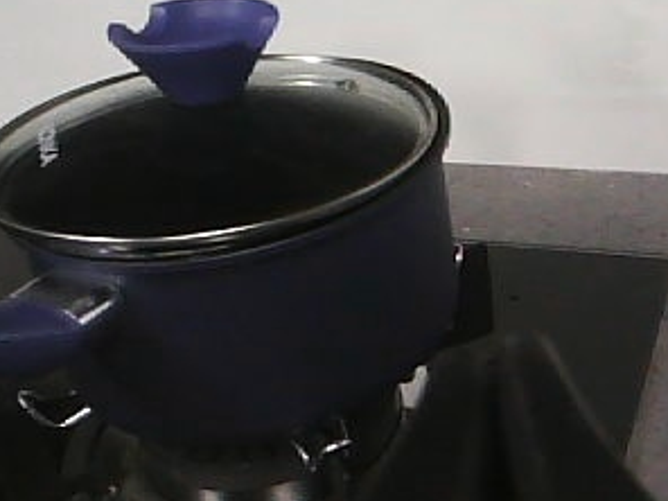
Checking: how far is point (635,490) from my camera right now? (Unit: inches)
approx. 3.3 inches

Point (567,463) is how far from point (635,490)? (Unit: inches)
approx. 0.2 inches

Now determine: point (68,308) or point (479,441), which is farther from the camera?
point (68,308)

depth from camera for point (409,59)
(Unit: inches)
approx. 26.5 inches

